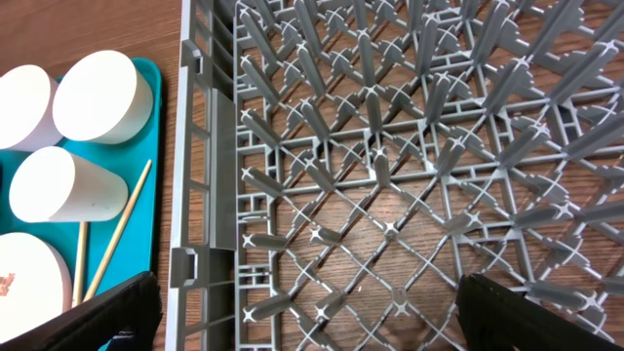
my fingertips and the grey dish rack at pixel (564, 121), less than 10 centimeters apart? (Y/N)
N.
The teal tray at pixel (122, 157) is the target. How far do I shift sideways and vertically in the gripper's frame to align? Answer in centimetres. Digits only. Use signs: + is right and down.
-24, 8
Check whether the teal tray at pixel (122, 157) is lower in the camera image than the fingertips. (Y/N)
N.
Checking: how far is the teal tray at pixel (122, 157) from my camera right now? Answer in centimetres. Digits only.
40
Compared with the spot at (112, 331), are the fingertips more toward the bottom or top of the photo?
Top.
